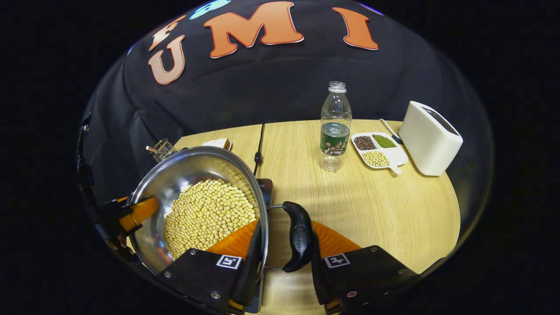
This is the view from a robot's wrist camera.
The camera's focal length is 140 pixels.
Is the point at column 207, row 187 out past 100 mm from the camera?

Yes

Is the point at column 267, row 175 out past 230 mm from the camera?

Yes

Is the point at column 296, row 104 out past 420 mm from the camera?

Yes

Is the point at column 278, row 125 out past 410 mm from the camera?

Yes

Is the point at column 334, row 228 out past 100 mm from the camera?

Yes

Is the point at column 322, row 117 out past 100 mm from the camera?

Yes

